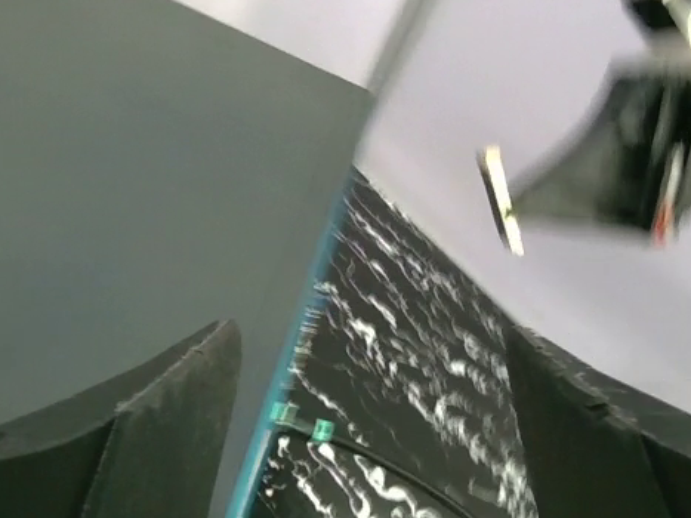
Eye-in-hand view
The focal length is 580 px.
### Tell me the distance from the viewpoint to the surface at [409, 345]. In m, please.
Its depth is about 0.777 metres.

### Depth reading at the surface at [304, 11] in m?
It's roughly 0.795 metres from the lens.

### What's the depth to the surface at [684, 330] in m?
About 0.809 metres.

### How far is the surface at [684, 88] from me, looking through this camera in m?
Roughly 0.316 metres from the viewpoint.

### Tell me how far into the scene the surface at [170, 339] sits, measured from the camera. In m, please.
The depth is 0.264 metres.

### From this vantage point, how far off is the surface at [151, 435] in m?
Roughly 0.095 metres from the viewpoint.

